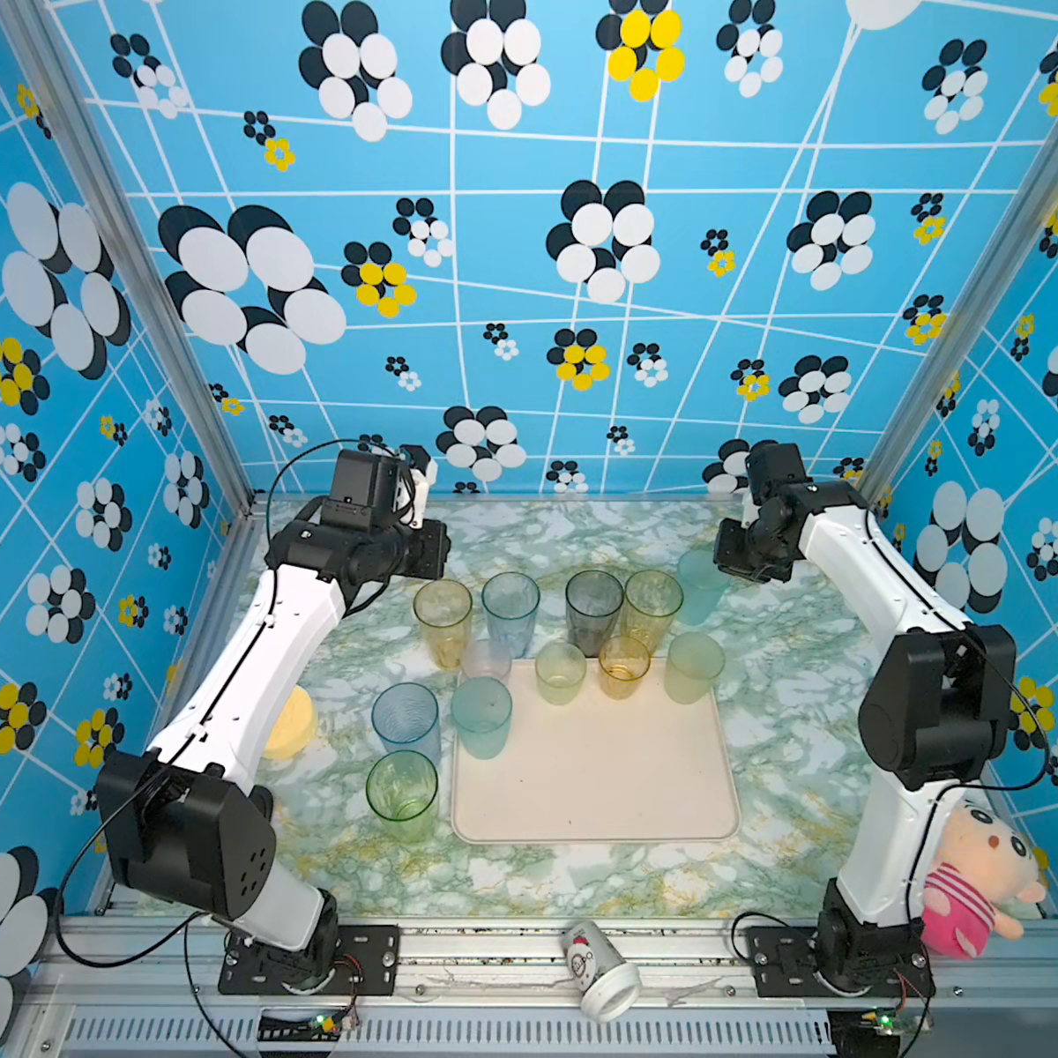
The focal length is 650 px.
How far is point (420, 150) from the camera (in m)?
0.82
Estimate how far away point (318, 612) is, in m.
0.53
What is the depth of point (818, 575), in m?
1.11
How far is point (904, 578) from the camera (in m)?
0.58
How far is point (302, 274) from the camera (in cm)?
93.7
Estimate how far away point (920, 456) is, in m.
1.11
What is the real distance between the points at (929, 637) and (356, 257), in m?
0.84
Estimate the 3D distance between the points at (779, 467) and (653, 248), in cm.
38.2
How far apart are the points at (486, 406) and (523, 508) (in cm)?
20.3
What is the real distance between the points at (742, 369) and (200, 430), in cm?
91.8
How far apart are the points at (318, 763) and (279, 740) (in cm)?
6.5
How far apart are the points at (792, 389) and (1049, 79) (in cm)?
46.3
